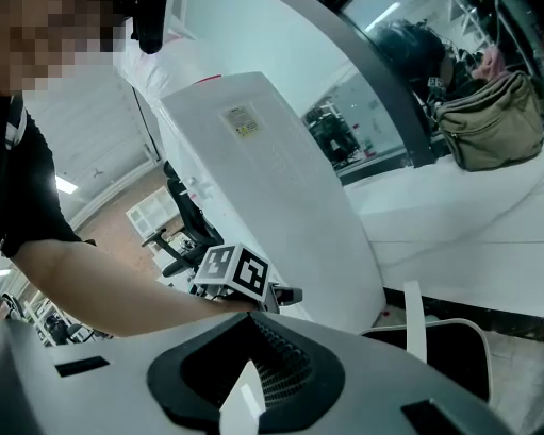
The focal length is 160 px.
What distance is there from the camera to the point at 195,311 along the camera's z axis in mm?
152

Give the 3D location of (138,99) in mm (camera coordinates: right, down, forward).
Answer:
(-1769, -1720, 1521)

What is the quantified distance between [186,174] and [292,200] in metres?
0.28

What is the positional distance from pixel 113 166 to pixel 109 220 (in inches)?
46.95

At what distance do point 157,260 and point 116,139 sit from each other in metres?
2.38

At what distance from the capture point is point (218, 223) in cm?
50.4

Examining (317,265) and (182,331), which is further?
(317,265)

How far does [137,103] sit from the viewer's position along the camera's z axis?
1573mm

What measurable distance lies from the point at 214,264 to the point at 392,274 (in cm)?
51.4

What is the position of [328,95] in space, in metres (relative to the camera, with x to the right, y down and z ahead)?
(0.261, -0.545, 0.622)

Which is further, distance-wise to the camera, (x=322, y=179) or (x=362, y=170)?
(x=362, y=170)

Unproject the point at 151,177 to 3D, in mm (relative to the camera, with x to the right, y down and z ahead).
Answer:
(-2672, -977, 2999)

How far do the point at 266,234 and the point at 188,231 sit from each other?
1052 millimetres

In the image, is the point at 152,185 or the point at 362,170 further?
the point at 152,185

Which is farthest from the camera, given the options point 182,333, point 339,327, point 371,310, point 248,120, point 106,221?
point 106,221

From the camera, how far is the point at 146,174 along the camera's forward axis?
295.3cm

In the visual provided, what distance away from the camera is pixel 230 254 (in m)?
0.20

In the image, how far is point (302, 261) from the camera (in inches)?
12.68

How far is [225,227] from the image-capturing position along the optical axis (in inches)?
19.43

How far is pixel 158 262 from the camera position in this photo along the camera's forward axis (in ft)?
8.22

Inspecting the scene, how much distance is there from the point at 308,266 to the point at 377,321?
398mm

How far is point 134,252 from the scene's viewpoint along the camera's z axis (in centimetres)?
265.3

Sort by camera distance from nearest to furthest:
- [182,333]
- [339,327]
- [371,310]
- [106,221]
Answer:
[182,333] < [339,327] < [371,310] < [106,221]
